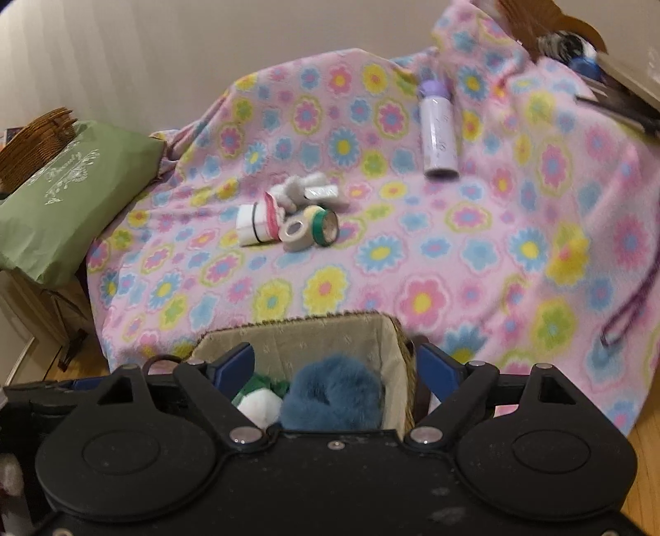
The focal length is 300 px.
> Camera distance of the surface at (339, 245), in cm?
42.3 cm
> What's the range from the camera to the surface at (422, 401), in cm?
20.1 cm
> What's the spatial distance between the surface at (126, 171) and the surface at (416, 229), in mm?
623 mm
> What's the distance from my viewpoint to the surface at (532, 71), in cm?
35.1 cm
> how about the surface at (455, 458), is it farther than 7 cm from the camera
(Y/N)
N
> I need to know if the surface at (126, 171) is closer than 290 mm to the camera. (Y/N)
N
